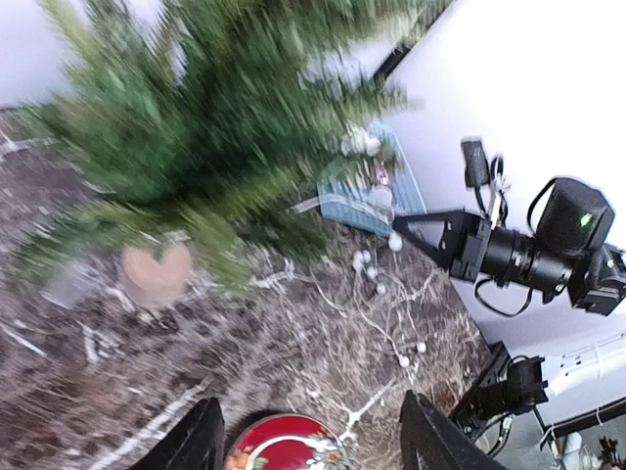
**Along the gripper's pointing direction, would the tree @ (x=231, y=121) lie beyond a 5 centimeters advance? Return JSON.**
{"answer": true}

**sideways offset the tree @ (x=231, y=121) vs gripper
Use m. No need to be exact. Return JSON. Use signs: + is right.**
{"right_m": -0.04}

